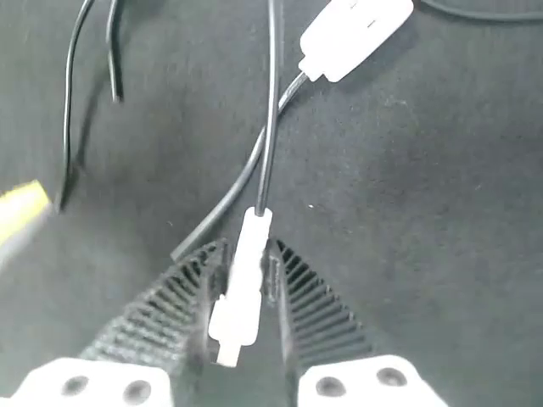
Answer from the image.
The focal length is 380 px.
greater camera distance (the white plug @ (242, 288), pixel (534, 53))	pixel (534, 53)
pixel (496, 381) depth (from camera)	8.7 in
measured depth of pixel (136, 322)	3.6 in
